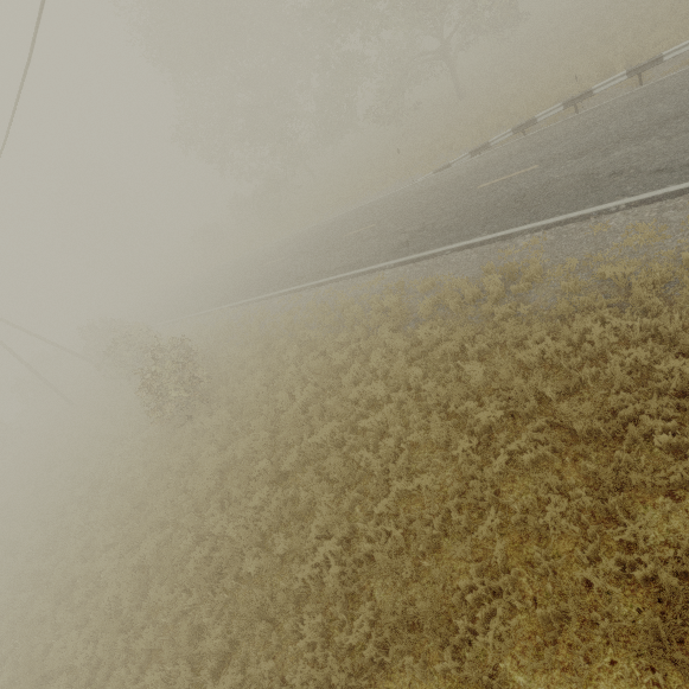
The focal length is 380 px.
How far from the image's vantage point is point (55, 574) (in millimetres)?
12444

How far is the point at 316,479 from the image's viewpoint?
947 centimetres

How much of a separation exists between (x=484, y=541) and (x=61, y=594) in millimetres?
13587

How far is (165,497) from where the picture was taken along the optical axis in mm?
12385

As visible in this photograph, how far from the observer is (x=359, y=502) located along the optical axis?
27.9 ft

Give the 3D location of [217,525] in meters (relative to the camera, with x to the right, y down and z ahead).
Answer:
(-3.28, 4.68, 9.76)

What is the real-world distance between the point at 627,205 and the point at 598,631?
31.7 feet

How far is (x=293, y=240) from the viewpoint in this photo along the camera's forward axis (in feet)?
83.7

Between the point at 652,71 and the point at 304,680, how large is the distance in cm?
2139

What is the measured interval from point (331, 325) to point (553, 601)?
1079cm

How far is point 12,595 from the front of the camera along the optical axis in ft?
44.7

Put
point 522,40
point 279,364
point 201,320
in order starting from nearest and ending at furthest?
point 279,364, point 201,320, point 522,40

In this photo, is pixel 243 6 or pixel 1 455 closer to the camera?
pixel 243 6

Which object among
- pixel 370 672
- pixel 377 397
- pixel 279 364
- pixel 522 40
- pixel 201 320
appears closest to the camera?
pixel 370 672

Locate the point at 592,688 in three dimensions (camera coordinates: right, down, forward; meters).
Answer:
(3.05, 4.23, 4.72)

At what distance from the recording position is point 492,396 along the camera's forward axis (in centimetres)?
812

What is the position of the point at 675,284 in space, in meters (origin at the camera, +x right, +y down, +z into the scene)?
(6.64, -1.22, 7.71)

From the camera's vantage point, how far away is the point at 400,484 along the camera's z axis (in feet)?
25.2

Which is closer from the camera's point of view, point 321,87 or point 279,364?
point 279,364

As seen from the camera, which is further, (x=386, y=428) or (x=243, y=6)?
(x=243, y=6)
